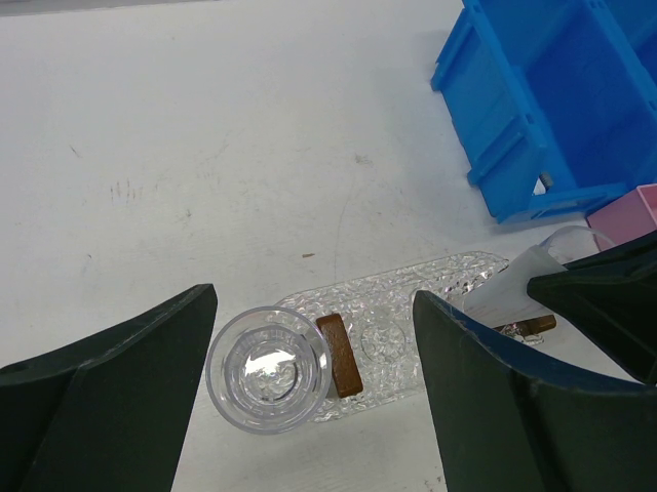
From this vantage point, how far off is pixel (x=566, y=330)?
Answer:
41.3 cm.
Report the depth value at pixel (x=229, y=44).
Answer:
47.6 cm.
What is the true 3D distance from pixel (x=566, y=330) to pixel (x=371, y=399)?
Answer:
22.0 cm.
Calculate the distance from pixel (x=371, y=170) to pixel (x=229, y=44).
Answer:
22.9 cm.
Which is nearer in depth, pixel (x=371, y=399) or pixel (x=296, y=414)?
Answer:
Pixel (x=296, y=414).
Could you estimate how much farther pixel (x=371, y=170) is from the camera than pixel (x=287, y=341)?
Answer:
16.3 cm.
